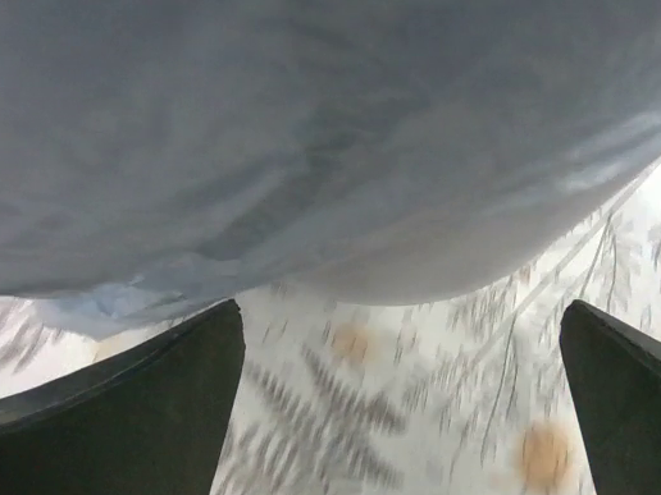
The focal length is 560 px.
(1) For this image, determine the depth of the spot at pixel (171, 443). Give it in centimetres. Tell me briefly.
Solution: The spot at pixel (171, 443) appears at a camera distance of 10.9 cm.
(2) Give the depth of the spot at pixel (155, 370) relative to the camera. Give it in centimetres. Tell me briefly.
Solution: In camera coordinates, the spot at pixel (155, 370) has a depth of 10.3 cm.
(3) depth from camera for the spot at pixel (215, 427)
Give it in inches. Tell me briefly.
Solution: The camera is separated from the spot at pixel (215, 427) by 5.2 in.
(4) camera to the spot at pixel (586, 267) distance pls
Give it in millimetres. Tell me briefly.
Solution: The distance between the lens and the spot at pixel (586, 267) is 204 mm.
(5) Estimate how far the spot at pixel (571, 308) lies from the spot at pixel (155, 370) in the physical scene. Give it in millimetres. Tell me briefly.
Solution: distance from the spot at pixel (155, 370) to the spot at pixel (571, 308) is roughly 98 mm
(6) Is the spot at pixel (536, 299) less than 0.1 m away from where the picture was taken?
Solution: No
